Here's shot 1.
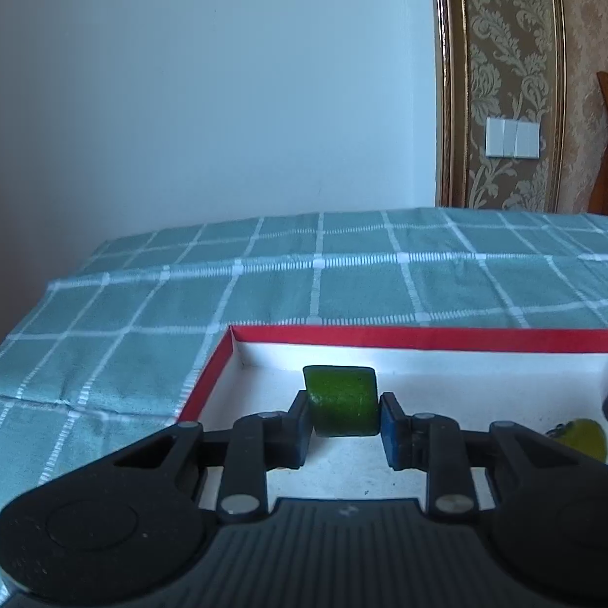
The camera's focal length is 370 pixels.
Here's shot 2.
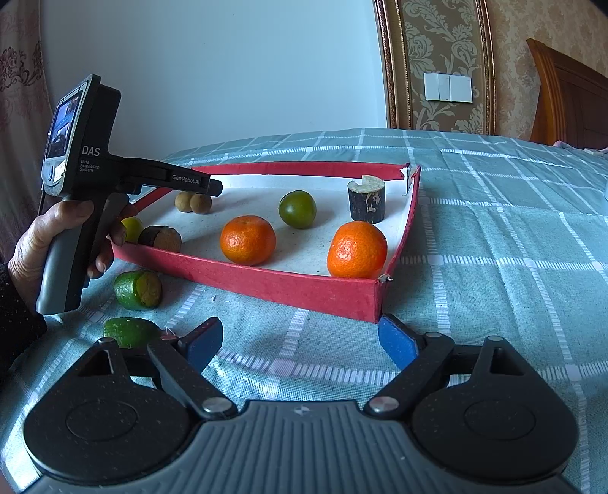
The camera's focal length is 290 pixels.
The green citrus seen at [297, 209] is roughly 3.4 cm across.
